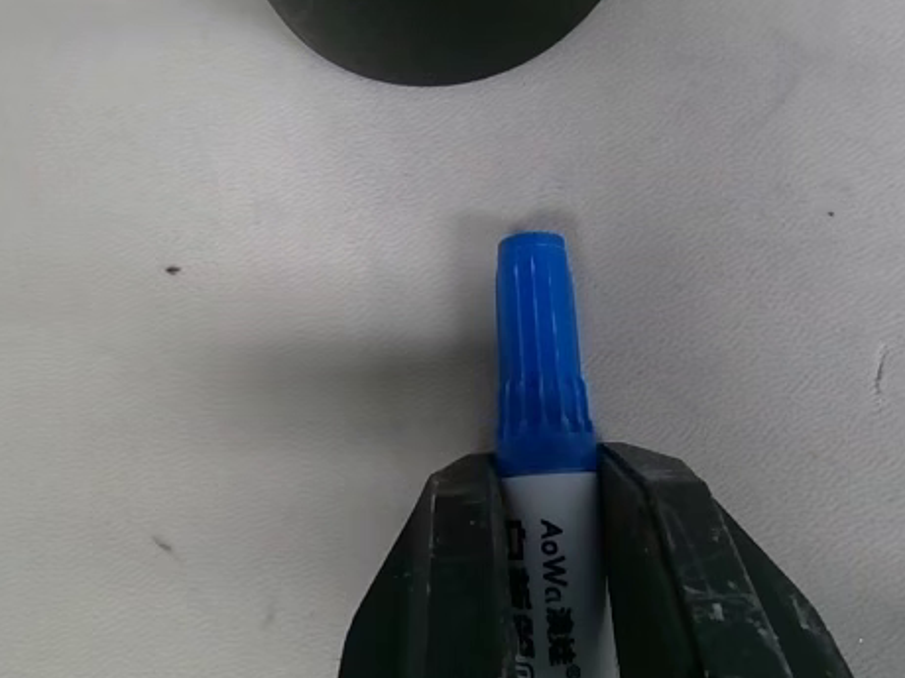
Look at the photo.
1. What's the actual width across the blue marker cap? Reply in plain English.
1.1 cm or so.
